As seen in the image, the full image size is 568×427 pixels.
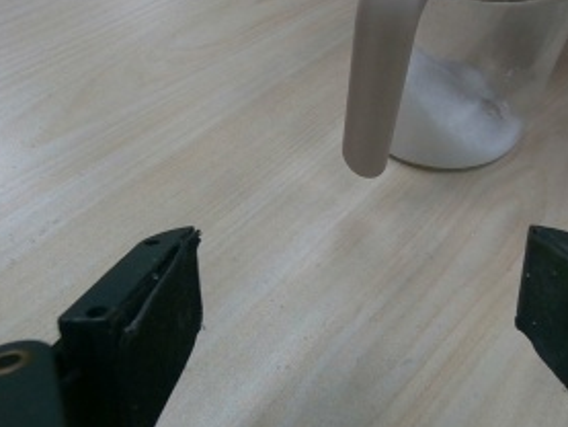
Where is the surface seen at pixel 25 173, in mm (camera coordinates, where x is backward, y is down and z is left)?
(-205, -17, 112)

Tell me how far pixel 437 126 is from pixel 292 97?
0.082 m

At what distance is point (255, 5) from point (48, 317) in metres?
0.219

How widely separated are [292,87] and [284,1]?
0.090 metres

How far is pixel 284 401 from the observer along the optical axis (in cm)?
13.7

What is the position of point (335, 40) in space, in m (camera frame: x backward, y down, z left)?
(-0.258, -0.101, -0.030)

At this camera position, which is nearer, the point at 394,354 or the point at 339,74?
the point at 394,354

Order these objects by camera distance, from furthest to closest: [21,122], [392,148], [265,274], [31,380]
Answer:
[21,122]
[392,148]
[265,274]
[31,380]

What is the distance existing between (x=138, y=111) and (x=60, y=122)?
0.036 meters

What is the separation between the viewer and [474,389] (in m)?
0.134

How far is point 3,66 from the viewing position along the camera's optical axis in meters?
0.256

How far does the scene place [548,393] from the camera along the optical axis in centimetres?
13.2

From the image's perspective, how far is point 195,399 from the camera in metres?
0.140

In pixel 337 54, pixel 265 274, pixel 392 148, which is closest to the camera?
pixel 265 274

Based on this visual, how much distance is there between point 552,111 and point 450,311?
129 mm

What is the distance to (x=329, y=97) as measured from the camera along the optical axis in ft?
0.742

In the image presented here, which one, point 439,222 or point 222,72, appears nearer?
point 439,222

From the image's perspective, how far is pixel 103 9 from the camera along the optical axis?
0.952ft

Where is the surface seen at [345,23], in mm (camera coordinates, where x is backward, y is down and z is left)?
(-269, -115, -38)

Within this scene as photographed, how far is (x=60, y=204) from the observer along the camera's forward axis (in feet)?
0.632

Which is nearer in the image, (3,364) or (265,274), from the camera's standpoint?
(3,364)

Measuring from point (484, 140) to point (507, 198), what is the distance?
0.086 ft

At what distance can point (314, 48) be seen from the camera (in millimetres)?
254
